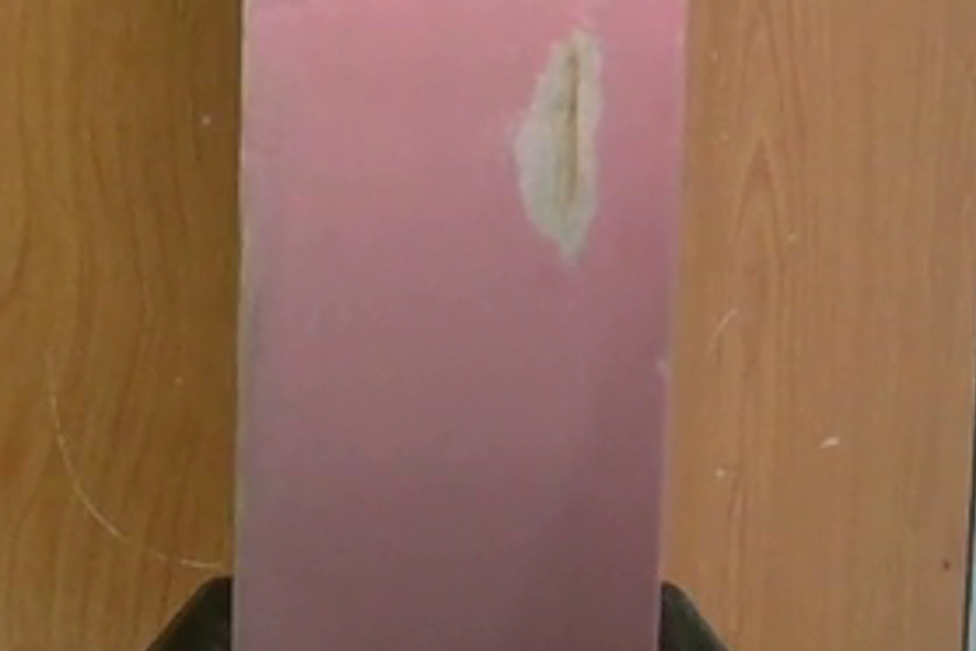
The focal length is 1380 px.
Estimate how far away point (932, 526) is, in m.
0.73
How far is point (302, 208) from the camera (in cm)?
7.1
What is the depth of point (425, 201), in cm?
7.1
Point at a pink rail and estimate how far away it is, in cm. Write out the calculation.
Pixel: (456, 99)
Edges: (241, 160), (682, 174)
Size in the image = √((682 − 241)² + (174 − 160)²) = 441 px
Physical size ≈ 2.3 cm
Depth = focal length × physical size ÷ size in the image = 1380 × 2.3 ÷ 441 = 7.2 cm
